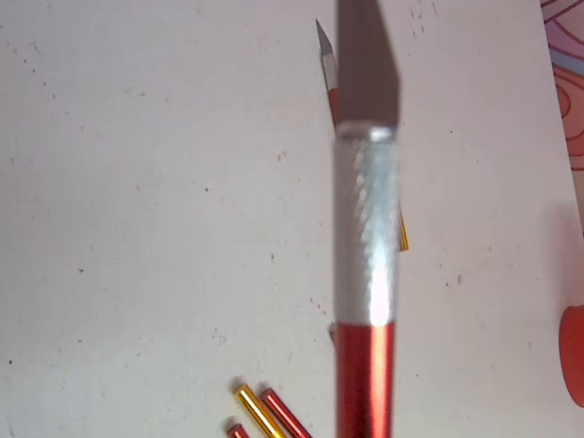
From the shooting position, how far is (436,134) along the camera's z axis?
0.42 m

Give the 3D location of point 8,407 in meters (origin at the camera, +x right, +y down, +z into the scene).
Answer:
(-0.096, 0.062, 0.182)

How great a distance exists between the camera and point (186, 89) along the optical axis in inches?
10.53

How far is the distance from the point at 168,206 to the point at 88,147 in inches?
1.50

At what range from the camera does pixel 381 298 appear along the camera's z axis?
0.06 m

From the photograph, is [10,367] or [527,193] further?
[527,193]

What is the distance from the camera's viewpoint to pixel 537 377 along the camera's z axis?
1.458 ft

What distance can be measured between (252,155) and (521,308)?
0.31m

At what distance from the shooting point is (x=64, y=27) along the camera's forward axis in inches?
9.27

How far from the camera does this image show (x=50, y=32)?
231 mm

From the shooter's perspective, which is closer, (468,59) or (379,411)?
(379,411)

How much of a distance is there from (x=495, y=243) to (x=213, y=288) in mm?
296

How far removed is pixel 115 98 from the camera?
0.24 meters

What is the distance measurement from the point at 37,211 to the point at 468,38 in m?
0.42

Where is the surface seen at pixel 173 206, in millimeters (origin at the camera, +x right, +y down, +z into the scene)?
(-52, -4, 245)

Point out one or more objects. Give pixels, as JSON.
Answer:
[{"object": "carving knife", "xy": [363, 370]}]

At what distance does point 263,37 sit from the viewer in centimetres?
31.1
